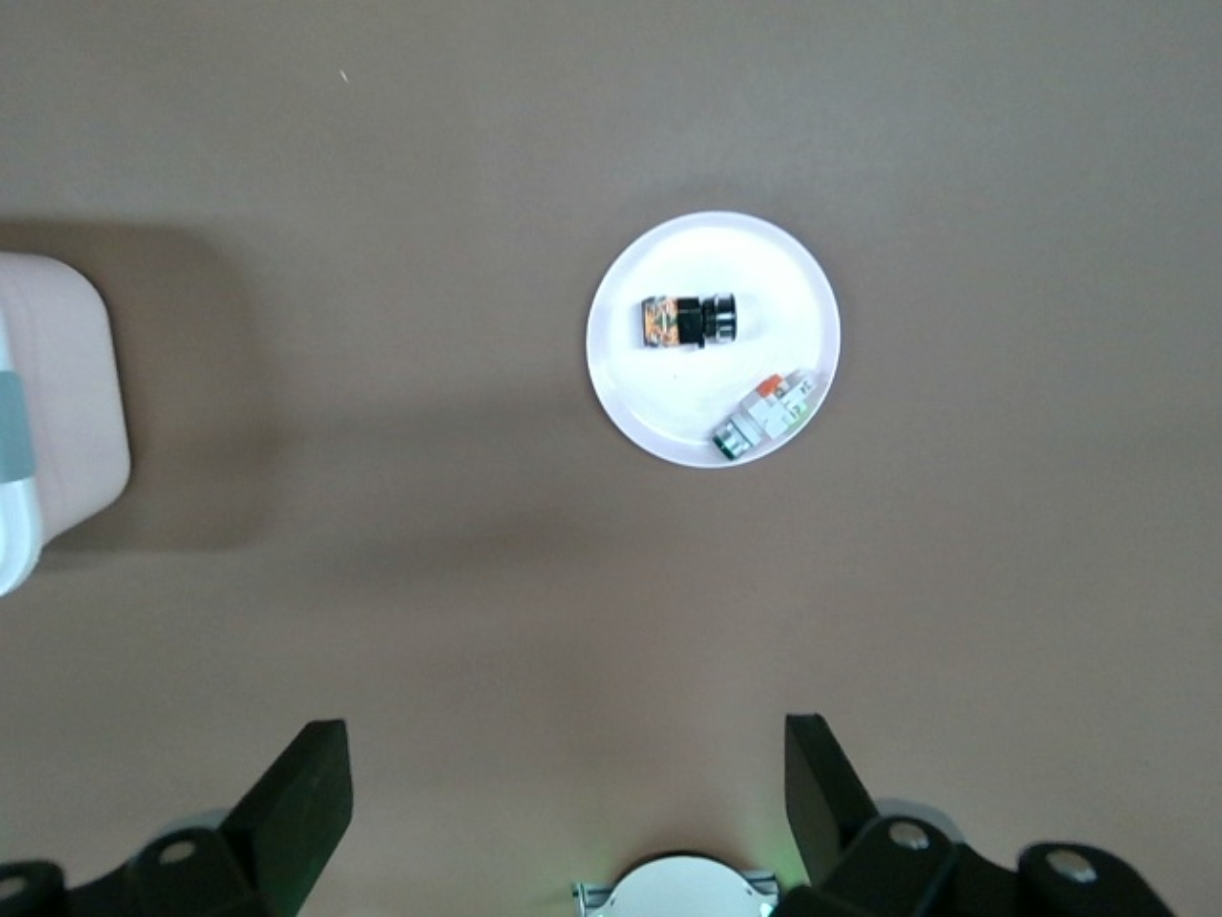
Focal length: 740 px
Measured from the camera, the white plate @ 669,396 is 56.4cm away.
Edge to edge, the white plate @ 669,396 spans 18.5cm.
